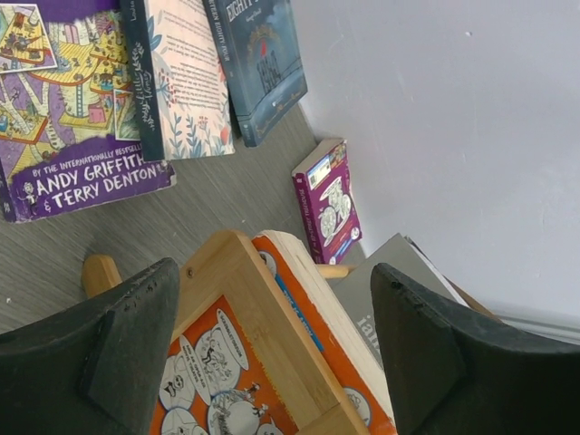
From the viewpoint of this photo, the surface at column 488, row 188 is 63.1 cm away.
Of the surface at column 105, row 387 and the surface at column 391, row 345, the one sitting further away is the surface at column 391, row 345.
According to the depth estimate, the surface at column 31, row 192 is 25.2 cm from the camera.
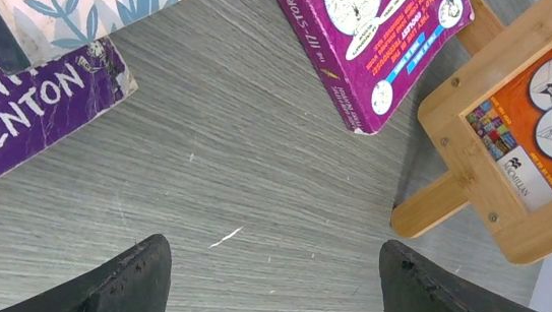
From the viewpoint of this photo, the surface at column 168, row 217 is 23.4 cm away.
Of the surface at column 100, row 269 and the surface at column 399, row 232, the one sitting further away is the surface at column 399, row 232.
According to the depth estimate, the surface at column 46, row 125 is 16.2 cm from the camera.
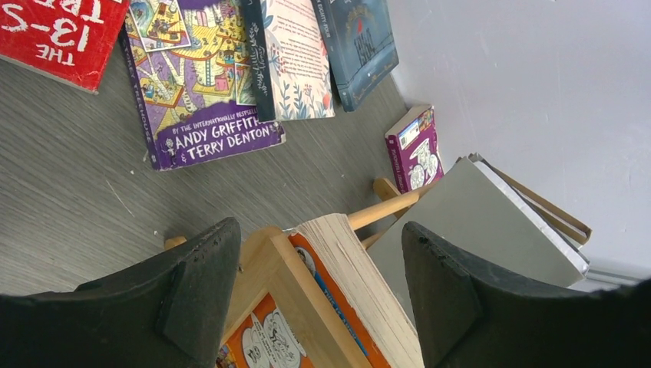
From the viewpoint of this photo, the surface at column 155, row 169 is 27.6 cm away.
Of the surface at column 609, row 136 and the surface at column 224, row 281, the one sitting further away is the surface at column 609, row 136.
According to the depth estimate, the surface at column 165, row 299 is 7.9 cm from the camera.
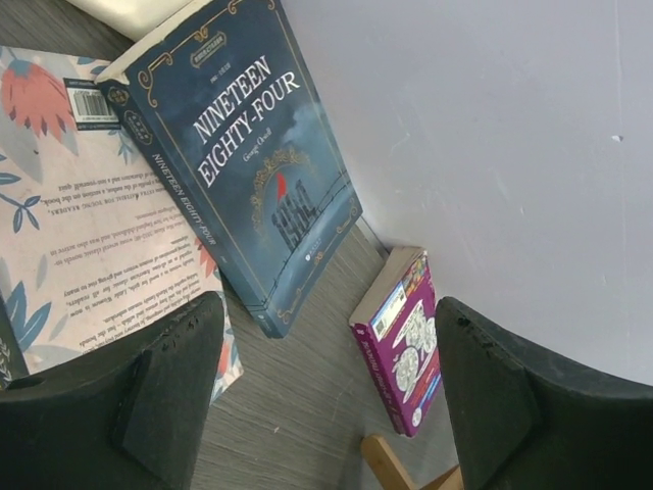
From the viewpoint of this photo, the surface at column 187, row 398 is 11.2 cm away.
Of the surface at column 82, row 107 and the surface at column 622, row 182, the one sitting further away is the surface at column 622, row 182.
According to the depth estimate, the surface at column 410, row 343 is 51.0 cm from the camera.
